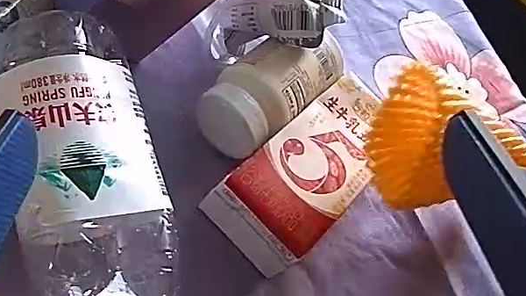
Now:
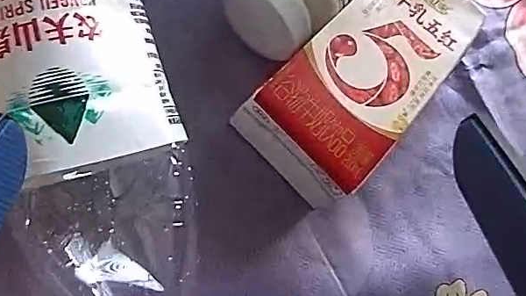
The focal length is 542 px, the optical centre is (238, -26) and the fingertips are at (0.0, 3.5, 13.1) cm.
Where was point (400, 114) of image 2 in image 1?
[338, 200]
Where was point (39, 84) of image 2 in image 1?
[68, 153]
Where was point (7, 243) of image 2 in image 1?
[16, 276]
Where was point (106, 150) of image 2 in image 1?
[117, 208]
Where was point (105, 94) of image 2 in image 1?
[117, 166]
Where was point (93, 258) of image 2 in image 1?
[101, 291]
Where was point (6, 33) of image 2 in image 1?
[43, 112]
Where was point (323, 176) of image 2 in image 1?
[278, 246]
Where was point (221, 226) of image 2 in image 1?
[192, 288]
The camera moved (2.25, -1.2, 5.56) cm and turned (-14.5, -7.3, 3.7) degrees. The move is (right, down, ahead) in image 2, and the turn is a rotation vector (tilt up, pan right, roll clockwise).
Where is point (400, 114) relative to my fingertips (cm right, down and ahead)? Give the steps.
Same point in image 1: (338, 200)
Lens distortion: too large to triangulate
Depth by eye ≈ 19.7 cm
Right of the camera ≈ 6.2 cm
Down from the camera ≈ 5.4 cm
Offset = (right, down, depth) − fingertips = (6.2, 5.4, 19.7) − (0.0, 3.5, 13.1) = (6.2, 1.9, 6.6) cm
Between the fingers? no
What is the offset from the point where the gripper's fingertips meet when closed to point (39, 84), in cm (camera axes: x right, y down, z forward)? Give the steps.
Same point in image 1: (68, 153)
Lens distortion: significant, but it mostly cancels in the depth
Without the rotation = (68, 153) rotated by (14.5, 7.3, -3.7) degrees = (155, 14)
Parallax in x = 155 − 39 = 116 px
Pixels from centre = 155 − 238 = -83 px
Depth = (focal length × move right − pixels from centre × move ahead) ÷ parallax = (542 × 2.25 − (-83) × 5.56) ÷ 116 = (1219.5 − (-461.48)) ÷ 116 = 1680.98 ÷ 116 = 14.5 cm
Right of the camera ≈ -5.7 cm
Down from the camera ≈ 3.1 cm
Offset = (right, down, depth) − fingertips = (-5.7, 3.1, 14.5) − (0.0, 3.5, 13.1) = (-5.7, -0.4, 1.4) cm
Between the fingers? no
